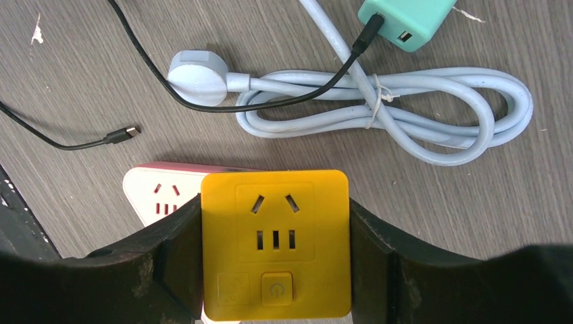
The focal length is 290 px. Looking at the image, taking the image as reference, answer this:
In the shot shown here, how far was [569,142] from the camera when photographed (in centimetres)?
18.6

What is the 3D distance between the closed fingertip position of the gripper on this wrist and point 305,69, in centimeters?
9.6

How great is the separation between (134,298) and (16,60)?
0.836 ft

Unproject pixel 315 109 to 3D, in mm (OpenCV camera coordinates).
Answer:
(23, -39, 202)

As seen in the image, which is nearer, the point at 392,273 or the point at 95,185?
the point at 392,273

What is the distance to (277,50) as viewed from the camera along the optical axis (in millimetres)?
194

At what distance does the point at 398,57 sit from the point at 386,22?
0.116ft

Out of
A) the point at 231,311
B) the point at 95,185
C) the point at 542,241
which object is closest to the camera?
the point at 231,311

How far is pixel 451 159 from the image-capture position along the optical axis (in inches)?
6.62

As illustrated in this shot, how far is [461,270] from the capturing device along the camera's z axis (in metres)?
0.048

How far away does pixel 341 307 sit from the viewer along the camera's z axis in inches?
4.48

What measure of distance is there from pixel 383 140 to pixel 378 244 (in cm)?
12.7

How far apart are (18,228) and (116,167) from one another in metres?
0.128

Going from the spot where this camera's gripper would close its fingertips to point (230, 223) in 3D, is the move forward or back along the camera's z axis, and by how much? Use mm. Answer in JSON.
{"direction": "back", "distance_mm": 35}

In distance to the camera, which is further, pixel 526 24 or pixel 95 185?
pixel 95 185

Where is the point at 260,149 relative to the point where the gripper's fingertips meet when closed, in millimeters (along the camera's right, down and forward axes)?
(-14, -30, 66)

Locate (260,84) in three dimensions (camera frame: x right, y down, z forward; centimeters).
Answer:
(-1.4, -5.0, 18.1)

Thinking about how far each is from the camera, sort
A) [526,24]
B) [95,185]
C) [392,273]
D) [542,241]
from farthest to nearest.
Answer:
[95,185] → [542,241] → [526,24] → [392,273]

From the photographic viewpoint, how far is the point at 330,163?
0.695ft

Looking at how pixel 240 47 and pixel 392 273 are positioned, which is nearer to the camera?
pixel 392 273

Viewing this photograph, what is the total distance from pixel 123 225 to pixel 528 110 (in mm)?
307

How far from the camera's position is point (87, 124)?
0.751 feet

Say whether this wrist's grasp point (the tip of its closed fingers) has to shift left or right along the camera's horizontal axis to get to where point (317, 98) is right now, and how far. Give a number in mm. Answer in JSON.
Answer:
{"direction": "right", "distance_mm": 25}

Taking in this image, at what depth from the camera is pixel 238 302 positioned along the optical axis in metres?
0.113

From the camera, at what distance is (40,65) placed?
0.220 m

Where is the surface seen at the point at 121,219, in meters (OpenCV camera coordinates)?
(-0.140, 0.047, 0.251)

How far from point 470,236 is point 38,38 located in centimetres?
35.1
